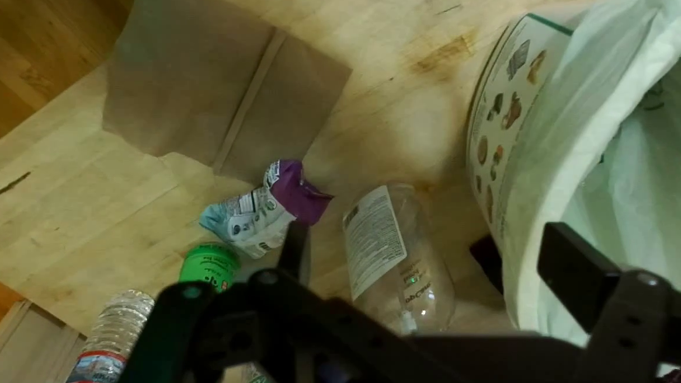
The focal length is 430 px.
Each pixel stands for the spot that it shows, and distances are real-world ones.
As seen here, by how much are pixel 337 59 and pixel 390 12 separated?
64mm

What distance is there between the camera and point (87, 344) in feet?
1.584

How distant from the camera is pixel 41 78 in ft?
4.252

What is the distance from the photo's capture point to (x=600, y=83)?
240mm

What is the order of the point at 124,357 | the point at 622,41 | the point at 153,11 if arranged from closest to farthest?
the point at 622,41 < the point at 153,11 < the point at 124,357

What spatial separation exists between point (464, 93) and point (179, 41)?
0.281 meters

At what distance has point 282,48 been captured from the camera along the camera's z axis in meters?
0.403

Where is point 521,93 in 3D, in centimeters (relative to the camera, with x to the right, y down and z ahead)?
(13.9, -7.5, 32.9)

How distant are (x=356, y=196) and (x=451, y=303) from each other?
0.186 m

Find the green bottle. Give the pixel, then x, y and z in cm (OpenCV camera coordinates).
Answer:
[209, 264], at (-14.8, 8.2, 48.6)

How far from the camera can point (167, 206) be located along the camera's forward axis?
1.605 ft

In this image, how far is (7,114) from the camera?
134.5 cm

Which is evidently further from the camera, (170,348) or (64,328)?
(64,328)

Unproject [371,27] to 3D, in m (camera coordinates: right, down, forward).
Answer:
(0.029, -0.154, 0.402)

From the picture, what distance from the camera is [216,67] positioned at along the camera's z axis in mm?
407

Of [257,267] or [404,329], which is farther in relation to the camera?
[257,267]

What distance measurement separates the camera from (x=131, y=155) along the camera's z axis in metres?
0.453

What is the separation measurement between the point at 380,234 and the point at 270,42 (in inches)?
8.19
